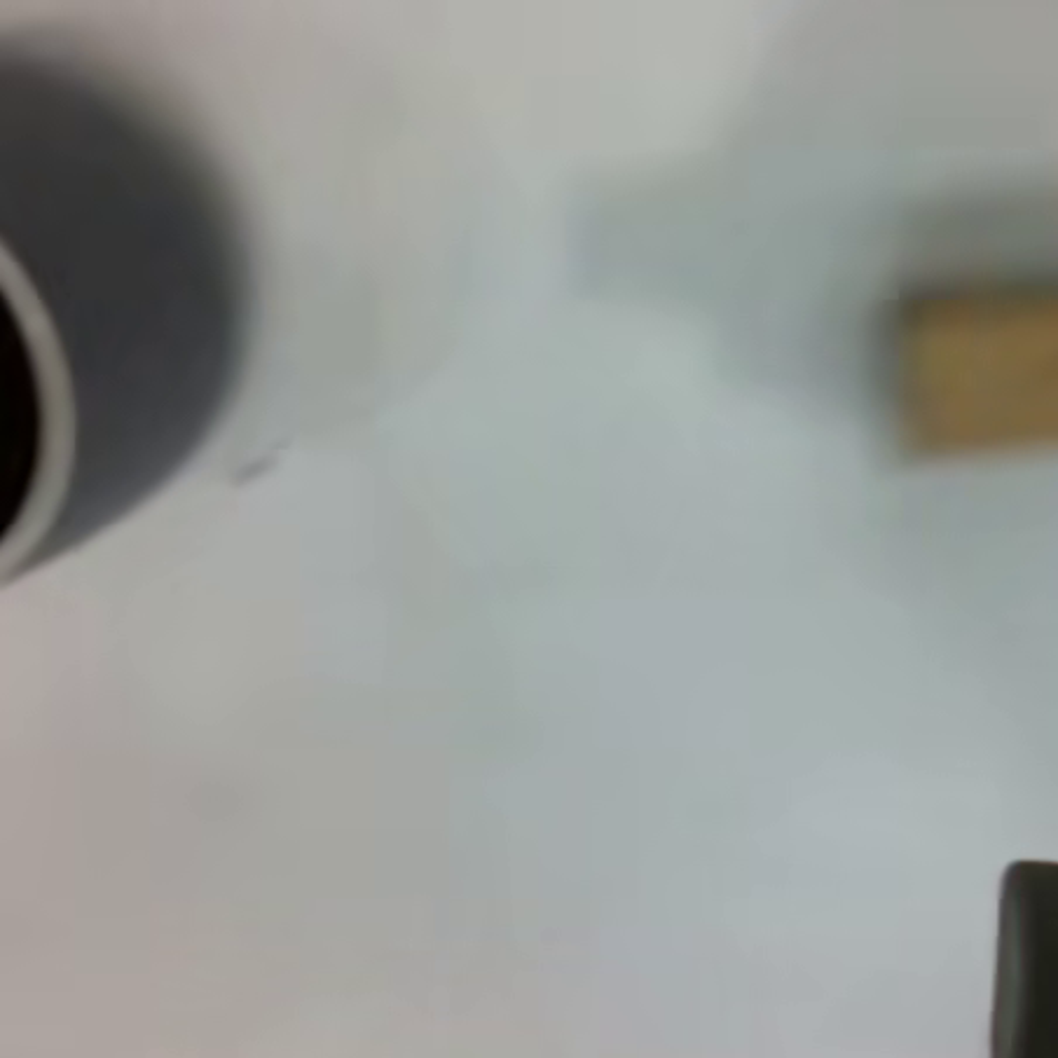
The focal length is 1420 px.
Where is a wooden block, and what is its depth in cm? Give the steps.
Pixel: (1007, 368)
Edges: (1044, 295), (1054, 442)
Span in the image = sqrt((1054 - 1044)^2 + (442 - 295)^2) = 147 px
Physical span ≈ 3.0 cm
Distance = focal length * physical span / span in the image = 1420 * 3.0 / 147 = 29.0 cm
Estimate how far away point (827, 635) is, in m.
0.34
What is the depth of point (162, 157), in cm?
28.7
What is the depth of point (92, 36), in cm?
28.2
